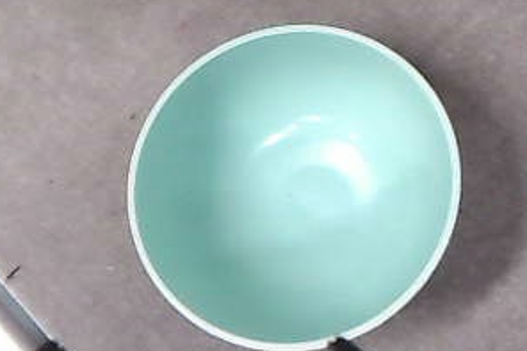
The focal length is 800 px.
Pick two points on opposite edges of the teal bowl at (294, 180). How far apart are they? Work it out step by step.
True size: about 12.3 cm
Edges: (134, 240), (453, 134)
Size in pixels = sqrt((453 - 134)^2 + (240 - 134)^2) = 336 px
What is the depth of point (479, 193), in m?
0.32
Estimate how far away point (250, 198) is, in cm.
34.1
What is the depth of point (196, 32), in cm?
37.6
